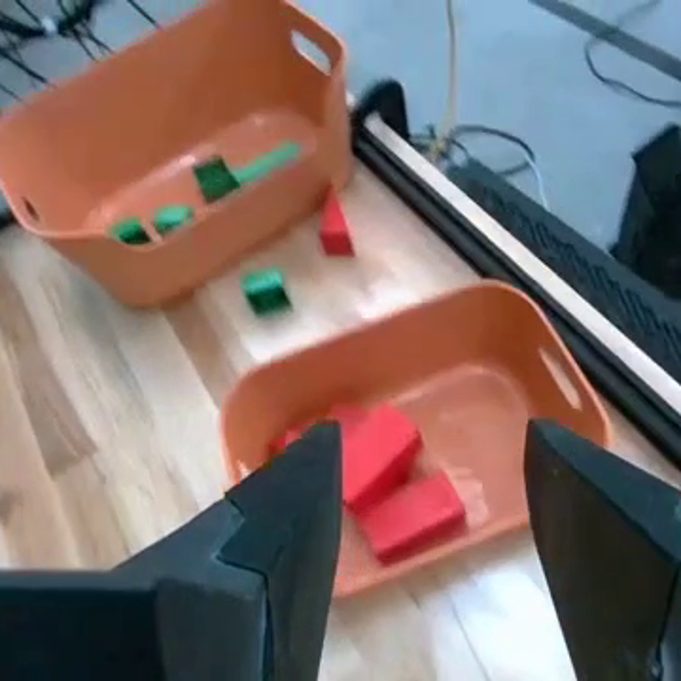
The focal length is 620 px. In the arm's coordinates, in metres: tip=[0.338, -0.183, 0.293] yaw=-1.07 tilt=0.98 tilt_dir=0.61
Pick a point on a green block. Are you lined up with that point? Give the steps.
Green block: pixel (261, 290)
Going straight down, the gripper lands at: (469, 671)
Gap right in the image ≈ -0.139 m
Gap up in the image ≈ 0.267 m
Image right, in the arm's axes = (cos(yaw), sin(yaw)) = (cos(-1.07), sin(-1.07)) = (0.480, -0.877)
Image up, in the arm's axes = (-sin(yaw), cos(yaw)) = (0.877, 0.480)
Move = gap right · image right + gap up · image up = -0.139 · (0.480, -0.877) + 0.267 · (0.877, 0.480) = (0.167, 0.250) m
Target = tip + move = (0.338, -0.183) + (0.167, 0.250) = (0.505, 0.067) m
Distance to move = √(0.167² + 0.250²) = 0.301 m
Lined up (within 0.02 m)? 0.301 ≥ 0.02, so no
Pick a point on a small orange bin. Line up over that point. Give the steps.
Small orange bin: pixel (551, 379)
Going straight down, the gripper lands at: (469, 671)
Gap right in the image ≈ 0.065 m
Gap up in the image ≈ 0.152 m
Image right, in the arm's axes = (cos(yaw), sin(yaw)) = (cos(-1.07), sin(-1.07)) = (0.480, -0.877)
Image up, in the arm's axes = (-sin(yaw), cos(yaw)) = (0.877, 0.480)
Move = gap right · image right + gap up · image up = 0.065 · (0.480, -0.877) + 0.152 · (0.877, 0.480) = (0.165, 0.016) m
Target = tip + move = (0.338, -0.183) + (0.165, 0.016) = (0.503, -0.167) m
Distance to move = √(0.165² + 0.016²) = 0.166 m
Already lined up (within 0.02 m)? 0.166 ≥ 0.02, so no
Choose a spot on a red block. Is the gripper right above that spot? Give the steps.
Red block: pixel (335, 229)
Going straight down, the gripper lands at: (469, 671)
Gap right in the image ≈ -0.078 m
Gap up in the image ≈ 0.315 m
Image right, in the arm's axes = (cos(yaw), sin(yaw)) = (cos(-1.07), sin(-1.07)) = (0.480, -0.877)
Image up, in the arm's axes = (-sin(yaw), cos(yaw)) = (0.877, 0.480)
Move = gap right · image right + gap up · image up = -0.078 · (0.480, -0.877) + 0.315 · (0.877, 0.480) = (0.239, 0.220) m
Target = tip + move = (0.338, -0.183) + (0.239, 0.220) = (0.577, 0.037) m
Distance to move = √(0.239² + 0.220²) = 0.325 m
Lined up (within 0.02 m)? 0.325 ≥ 0.02, so no
